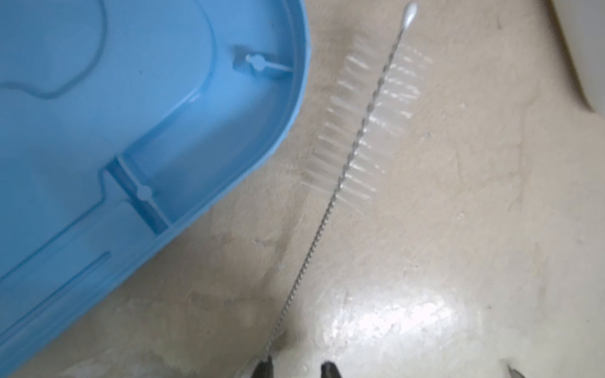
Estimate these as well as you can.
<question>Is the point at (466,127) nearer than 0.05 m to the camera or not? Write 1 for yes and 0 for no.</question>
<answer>0</answer>
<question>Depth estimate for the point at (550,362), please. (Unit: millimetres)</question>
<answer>I'd estimate 129 mm.</answer>
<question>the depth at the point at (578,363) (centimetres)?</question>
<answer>13.2 cm from the camera.</answer>
